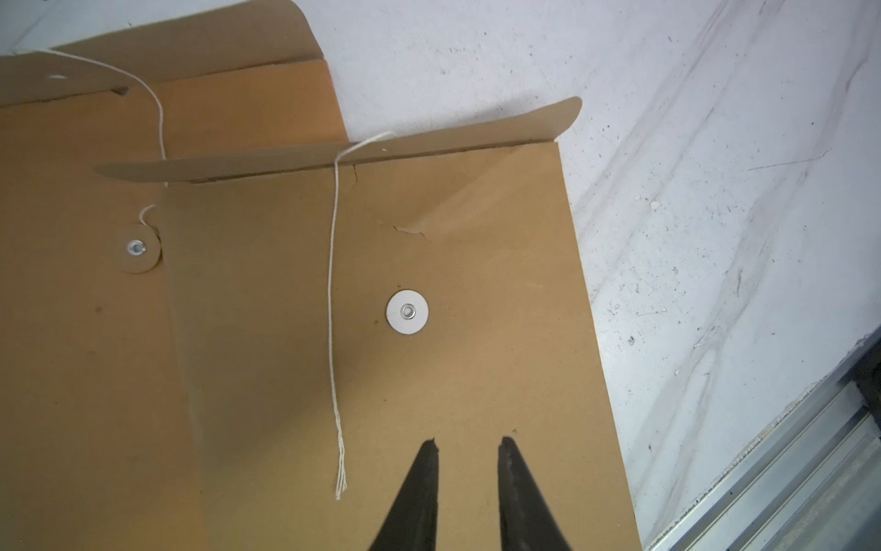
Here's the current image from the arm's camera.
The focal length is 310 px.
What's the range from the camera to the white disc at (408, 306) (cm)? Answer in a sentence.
Looking through the camera, the white disc at (408, 306) is about 17.9 cm away.
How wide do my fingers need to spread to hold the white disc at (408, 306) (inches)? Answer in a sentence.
To fit around the white disc at (408, 306), the fingers should spread 0.9 in.
